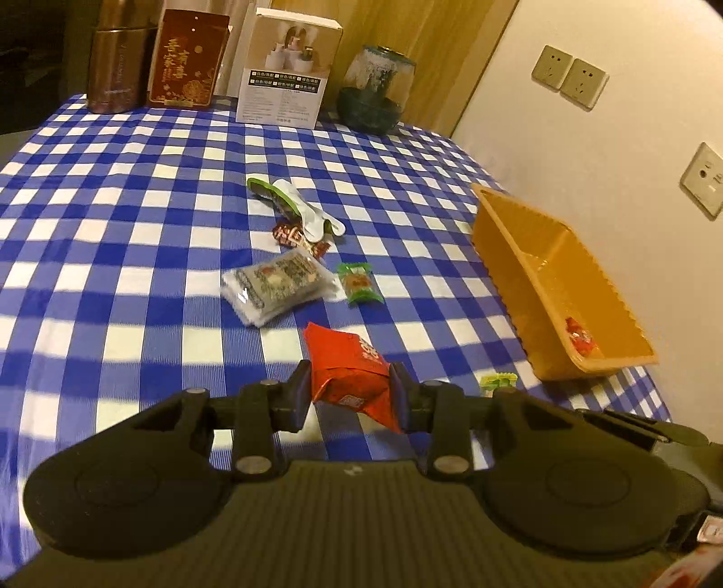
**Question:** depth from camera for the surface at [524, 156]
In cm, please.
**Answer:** 58.5cm

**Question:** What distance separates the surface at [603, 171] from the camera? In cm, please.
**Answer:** 43.2cm

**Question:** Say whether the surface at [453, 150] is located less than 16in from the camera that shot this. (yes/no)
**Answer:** No

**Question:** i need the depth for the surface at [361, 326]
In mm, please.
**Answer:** 261mm

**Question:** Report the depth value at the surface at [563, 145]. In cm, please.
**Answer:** 49.8cm

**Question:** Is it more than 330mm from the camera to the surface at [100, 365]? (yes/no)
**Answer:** No

